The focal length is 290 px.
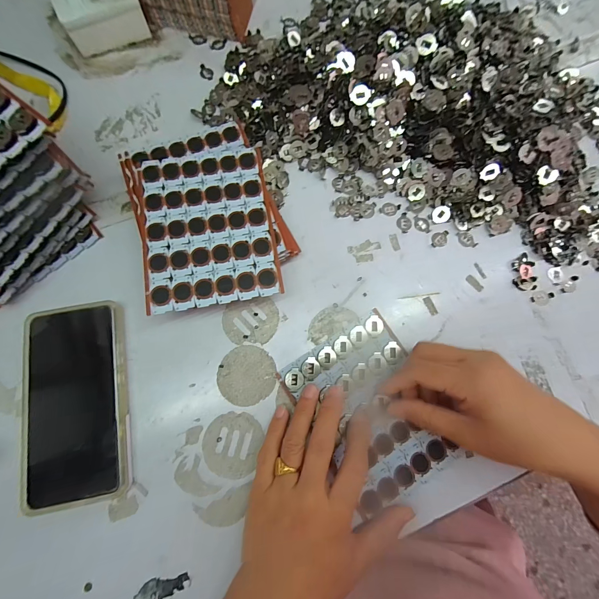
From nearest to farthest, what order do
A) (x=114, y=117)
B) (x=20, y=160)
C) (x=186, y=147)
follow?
1. (x=20, y=160)
2. (x=186, y=147)
3. (x=114, y=117)

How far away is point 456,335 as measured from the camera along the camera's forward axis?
0.289 meters

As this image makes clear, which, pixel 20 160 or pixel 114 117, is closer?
pixel 20 160

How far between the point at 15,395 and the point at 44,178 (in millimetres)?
191

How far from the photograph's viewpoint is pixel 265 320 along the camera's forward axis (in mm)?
288

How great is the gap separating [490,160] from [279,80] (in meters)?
0.242

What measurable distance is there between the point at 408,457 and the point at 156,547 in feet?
0.733

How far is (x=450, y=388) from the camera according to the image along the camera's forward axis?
0.216 metres

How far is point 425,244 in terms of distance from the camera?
312 mm

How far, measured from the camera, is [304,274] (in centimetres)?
30.1

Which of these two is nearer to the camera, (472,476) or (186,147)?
(472,476)

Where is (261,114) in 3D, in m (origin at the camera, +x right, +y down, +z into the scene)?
(-0.042, -0.204, 0.322)

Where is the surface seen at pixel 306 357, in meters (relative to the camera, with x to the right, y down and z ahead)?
(0.007, 0.054, 0.275)

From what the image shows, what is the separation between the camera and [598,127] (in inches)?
13.69

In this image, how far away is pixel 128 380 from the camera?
0.879 ft

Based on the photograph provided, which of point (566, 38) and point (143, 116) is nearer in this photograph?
point (143, 116)

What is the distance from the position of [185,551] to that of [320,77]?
0.457 m

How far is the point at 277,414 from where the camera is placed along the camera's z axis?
261 millimetres

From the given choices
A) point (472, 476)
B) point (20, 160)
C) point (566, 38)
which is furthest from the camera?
point (566, 38)

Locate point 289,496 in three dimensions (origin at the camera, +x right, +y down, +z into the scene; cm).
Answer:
(-0.7, 14.7, 22.0)

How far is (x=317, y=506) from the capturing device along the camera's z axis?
0.697 ft

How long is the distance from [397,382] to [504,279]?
16.8 centimetres

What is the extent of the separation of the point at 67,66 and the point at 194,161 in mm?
245
